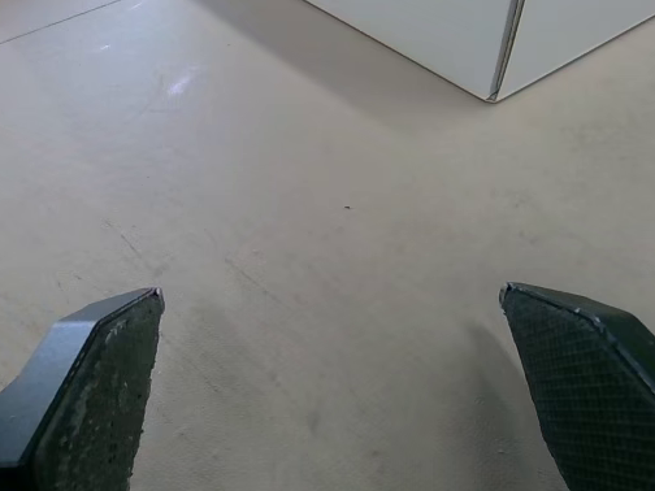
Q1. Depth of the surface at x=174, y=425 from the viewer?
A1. Around 9.4 centimetres.

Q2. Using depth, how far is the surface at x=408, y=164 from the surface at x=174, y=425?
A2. About 9.1 centimetres apart.

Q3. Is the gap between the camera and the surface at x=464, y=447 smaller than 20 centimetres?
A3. yes

